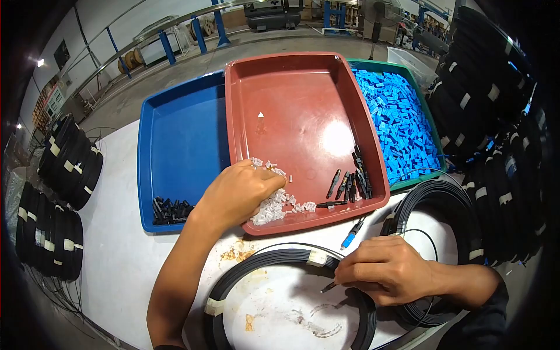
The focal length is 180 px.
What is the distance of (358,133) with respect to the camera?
331 millimetres

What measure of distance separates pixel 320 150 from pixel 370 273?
25.0 cm

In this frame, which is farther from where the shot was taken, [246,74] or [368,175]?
[246,74]

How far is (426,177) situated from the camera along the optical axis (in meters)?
0.31

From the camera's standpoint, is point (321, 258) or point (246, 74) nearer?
point (321, 258)

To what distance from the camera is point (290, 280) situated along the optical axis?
26.0 cm

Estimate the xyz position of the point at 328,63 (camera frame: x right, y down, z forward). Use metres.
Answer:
(0.122, -0.274, 0.361)

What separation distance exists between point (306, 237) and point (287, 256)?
0.07 metres

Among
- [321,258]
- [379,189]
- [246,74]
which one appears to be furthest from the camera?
[246,74]

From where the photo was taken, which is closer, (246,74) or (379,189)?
(379,189)

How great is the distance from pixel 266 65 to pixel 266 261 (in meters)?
0.39

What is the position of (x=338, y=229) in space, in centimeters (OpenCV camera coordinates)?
(10.8, 9.5, 30.1)

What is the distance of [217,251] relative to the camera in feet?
0.96

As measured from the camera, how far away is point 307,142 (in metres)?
0.34

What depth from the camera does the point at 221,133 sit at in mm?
343

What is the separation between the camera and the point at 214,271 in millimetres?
272

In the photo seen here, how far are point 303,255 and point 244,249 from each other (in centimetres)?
10.8

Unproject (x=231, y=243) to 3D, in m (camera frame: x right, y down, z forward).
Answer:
(-0.083, 0.120, 0.297)

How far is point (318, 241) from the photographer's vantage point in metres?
0.29

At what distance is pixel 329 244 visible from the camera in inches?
11.34

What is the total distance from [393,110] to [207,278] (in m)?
0.53

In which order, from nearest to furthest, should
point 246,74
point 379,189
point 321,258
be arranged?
point 321,258 → point 379,189 → point 246,74

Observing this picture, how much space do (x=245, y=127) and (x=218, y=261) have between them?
0.26 meters
